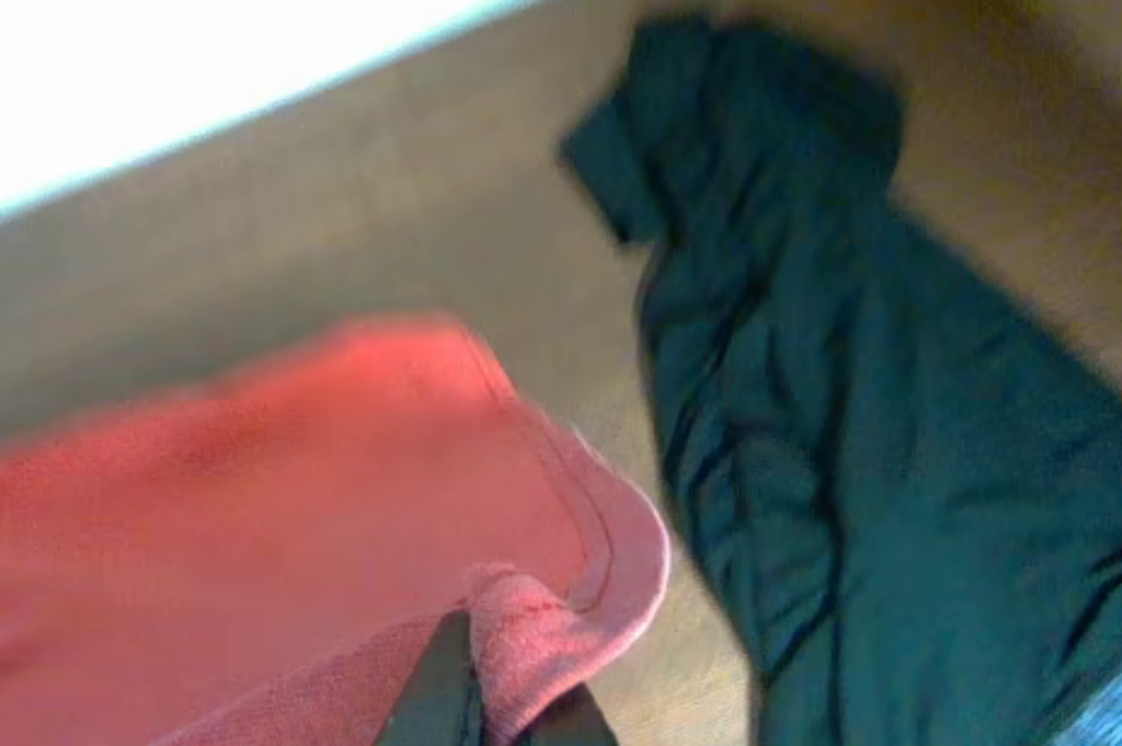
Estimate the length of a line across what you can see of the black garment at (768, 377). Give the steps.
Real size ≈ 43.3 cm
Endpoints: (568, 146), (1069, 725)
Apparent size = √((1069 − 568)² + (725 − 146)²) = 766 px
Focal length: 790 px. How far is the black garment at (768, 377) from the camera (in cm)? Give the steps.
Depth = focal length × real size ÷ apparent size = 790 × 43.3 ÷ 766 = 44.7 cm
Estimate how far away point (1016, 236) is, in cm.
48.8
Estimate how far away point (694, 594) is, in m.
0.431
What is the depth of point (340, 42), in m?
0.574
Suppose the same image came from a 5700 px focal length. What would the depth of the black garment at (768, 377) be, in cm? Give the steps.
Depth = focal length × real size ÷ apparent size = 5700 × 43.3 ÷ 766 = 322.2 cm
